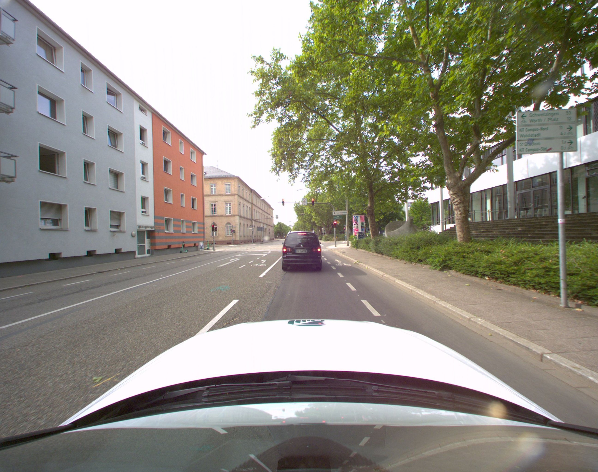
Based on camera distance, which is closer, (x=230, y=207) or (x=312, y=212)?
(x=230, y=207)

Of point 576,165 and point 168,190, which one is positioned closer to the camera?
point 576,165

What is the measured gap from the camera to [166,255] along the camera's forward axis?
20.0 metres

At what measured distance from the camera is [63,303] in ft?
17.8

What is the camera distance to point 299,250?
917 cm

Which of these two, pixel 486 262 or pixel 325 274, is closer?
pixel 486 262

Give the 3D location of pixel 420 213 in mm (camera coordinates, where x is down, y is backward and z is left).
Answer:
(-4929, -53541, -28193)

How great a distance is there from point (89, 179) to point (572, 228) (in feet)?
83.2

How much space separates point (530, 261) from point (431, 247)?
165 inches

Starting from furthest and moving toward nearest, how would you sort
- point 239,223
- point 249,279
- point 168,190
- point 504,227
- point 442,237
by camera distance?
1. point 239,223
2. point 168,190
3. point 504,227
4. point 442,237
5. point 249,279

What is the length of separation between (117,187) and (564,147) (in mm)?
21114

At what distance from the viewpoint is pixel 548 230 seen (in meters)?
11.0

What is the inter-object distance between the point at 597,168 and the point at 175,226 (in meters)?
32.3

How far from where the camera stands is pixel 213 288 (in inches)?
257

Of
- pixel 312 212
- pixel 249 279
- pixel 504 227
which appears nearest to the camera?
pixel 249 279

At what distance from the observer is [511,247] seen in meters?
6.05

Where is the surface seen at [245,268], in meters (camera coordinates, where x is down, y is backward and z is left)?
(1.57, -10.48, 2.70)

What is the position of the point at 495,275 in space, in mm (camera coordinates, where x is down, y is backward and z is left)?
(1043, -5796, -4972)

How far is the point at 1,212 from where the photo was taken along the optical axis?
363 inches

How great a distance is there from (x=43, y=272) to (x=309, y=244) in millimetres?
13005

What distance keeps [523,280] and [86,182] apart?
20.1 m

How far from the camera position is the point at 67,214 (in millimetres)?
11892

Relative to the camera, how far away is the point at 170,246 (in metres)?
21.1
